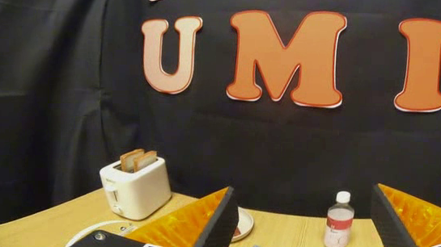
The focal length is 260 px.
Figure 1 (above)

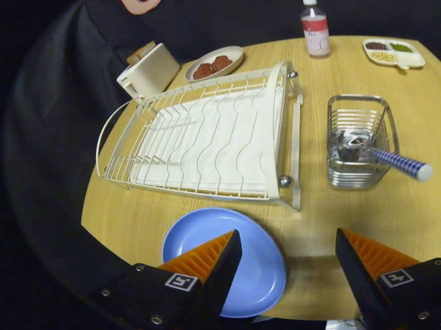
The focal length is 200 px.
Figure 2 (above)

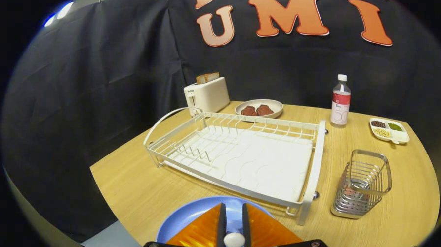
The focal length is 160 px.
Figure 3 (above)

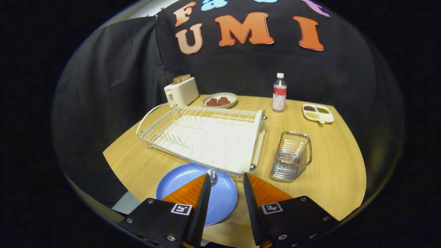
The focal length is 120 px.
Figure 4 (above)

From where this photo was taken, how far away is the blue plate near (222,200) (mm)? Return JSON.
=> {"estimate_mm": 200}
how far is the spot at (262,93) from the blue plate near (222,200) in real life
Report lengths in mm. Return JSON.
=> {"estimate_mm": 678}
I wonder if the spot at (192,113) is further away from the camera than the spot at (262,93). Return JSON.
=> {"estimate": false}
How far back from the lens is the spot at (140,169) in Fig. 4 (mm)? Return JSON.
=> {"estimate_mm": 312}
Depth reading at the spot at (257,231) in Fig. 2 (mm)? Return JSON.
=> {"estimate_mm": 223}
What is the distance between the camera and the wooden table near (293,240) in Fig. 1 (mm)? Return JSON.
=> {"estimate_mm": 577}
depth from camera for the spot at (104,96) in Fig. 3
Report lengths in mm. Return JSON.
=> {"estimate_mm": 758}
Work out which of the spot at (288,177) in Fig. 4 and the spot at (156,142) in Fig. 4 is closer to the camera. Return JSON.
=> {"estimate": "spot at (288,177) in Fig. 4"}
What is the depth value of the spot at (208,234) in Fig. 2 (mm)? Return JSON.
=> {"estimate_mm": 269}
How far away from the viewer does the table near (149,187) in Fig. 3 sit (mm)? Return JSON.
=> {"estimate_mm": 330}
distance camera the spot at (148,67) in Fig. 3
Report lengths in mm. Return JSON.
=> {"estimate_mm": 910}
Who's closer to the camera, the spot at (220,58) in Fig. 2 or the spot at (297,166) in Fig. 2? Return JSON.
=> {"estimate": "spot at (297,166) in Fig. 2"}
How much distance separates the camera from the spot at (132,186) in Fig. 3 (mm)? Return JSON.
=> {"estimate_mm": 344}
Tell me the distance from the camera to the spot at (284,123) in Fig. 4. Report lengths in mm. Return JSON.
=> {"estimate_mm": 413}
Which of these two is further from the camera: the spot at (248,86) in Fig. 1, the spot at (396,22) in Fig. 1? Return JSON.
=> {"estimate": "spot at (248,86) in Fig. 1"}
